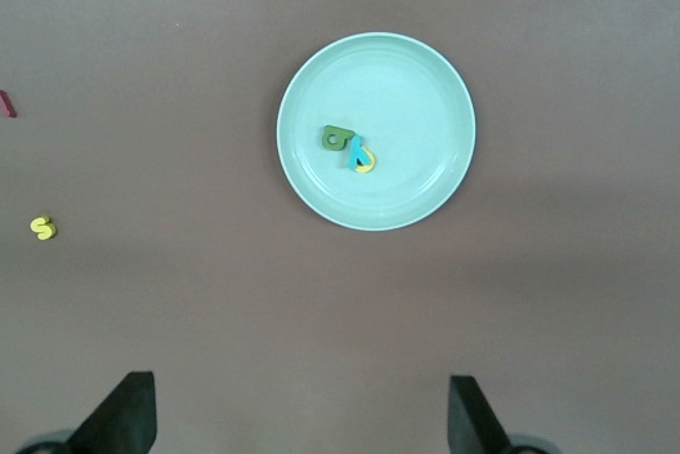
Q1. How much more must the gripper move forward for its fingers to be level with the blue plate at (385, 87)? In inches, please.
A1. Roughly 14.2 inches.

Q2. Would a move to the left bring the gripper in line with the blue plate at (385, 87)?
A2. No.

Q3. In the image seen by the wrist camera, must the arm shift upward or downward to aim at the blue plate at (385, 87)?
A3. Up.

